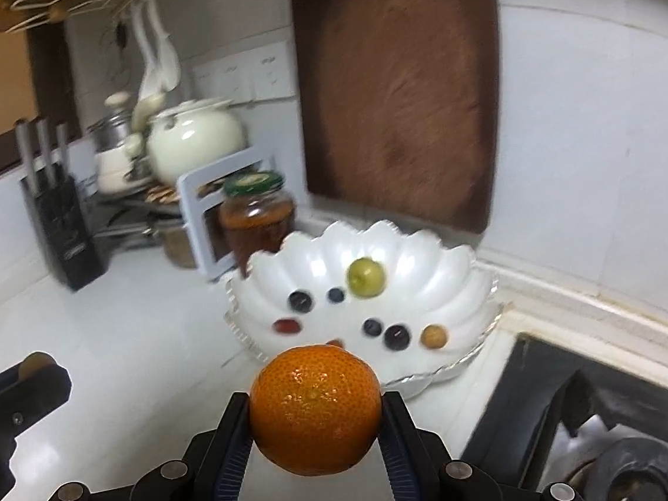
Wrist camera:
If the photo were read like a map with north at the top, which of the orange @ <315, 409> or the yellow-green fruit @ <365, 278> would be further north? the yellow-green fruit
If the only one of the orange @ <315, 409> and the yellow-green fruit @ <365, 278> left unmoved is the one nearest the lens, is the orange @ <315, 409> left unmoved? yes
